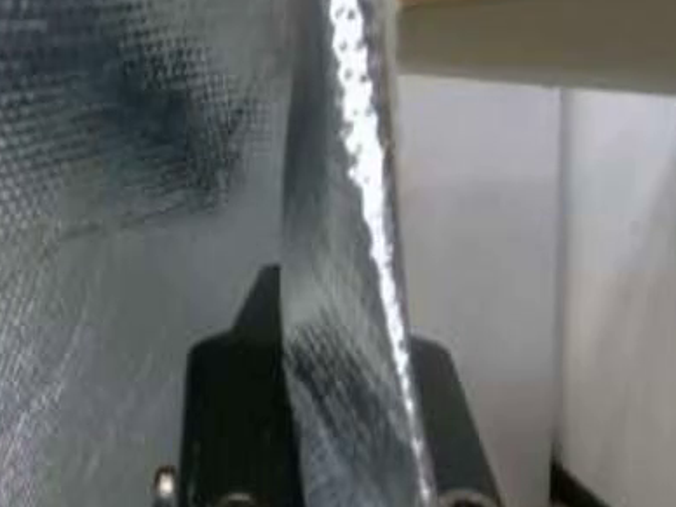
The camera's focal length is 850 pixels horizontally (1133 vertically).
> What depth would a depth sensor at the camera report for the surface at [157, 169]?
16.5 cm
> Is the surface at [546, 288] in excess of 64 cm from the lens?
yes
> Which object has the greater depth, the surface at [67, 305] or the surface at [542, 293]?
the surface at [542, 293]
> Check whether the distance from the camera to the surface at [534, 466] is below 100 cm.
no
> Find out if the surface at [25, 143] is farther than 30 cm from the camera
no
> Give me the range from the camera to the surface at [136, 312].
17.0 cm
